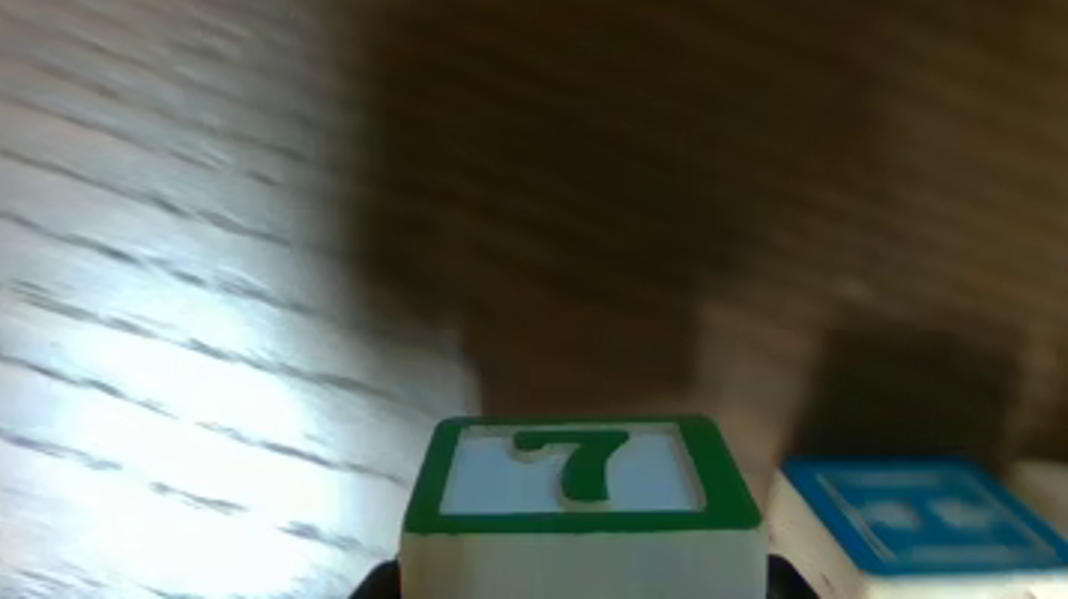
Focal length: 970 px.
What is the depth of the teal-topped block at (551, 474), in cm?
9.2
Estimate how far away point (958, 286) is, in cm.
13.2
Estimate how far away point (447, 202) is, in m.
0.120
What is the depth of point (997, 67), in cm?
12.4
